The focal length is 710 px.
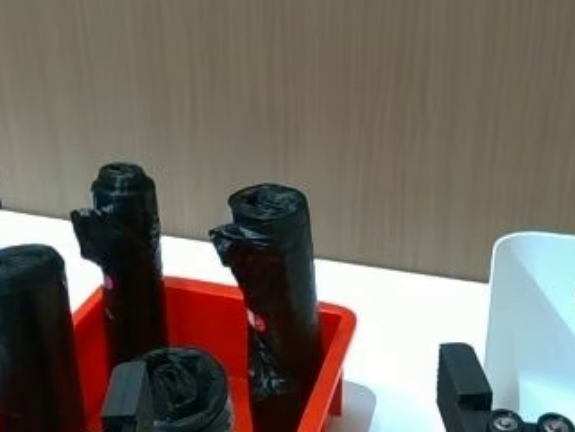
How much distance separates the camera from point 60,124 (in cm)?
69.1

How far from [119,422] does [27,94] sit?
1.990 feet

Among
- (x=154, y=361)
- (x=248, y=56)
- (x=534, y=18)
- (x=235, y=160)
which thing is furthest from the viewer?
(x=235, y=160)

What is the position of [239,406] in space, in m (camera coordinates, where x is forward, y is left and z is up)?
(0.483, 0.032, -0.126)

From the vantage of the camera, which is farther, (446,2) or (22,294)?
(446,2)

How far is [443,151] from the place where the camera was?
58.9 centimetres

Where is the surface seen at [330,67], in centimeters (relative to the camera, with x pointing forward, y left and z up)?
(58.5, -3.6, 12.5)

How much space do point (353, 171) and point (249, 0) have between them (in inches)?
6.77

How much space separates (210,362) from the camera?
0.884 feet

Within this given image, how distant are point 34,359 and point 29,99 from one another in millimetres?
418

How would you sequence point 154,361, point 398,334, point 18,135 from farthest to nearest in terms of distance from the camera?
point 18,135 → point 398,334 → point 154,361

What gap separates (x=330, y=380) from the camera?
403mm

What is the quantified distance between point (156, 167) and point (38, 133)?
132mm

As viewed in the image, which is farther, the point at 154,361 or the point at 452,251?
the point at 452,251

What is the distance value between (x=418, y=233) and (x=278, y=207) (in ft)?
0.883

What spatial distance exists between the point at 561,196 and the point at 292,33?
258mm

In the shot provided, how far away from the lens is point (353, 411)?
0.487 metres

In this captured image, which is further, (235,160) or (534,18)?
(235,160)

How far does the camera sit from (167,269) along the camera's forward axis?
653 millimetres

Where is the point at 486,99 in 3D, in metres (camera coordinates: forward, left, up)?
(0.560, -0.159, 0.093)

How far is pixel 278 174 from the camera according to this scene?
0.644 m

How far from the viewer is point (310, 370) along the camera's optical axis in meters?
0.432

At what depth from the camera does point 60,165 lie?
0.713 m
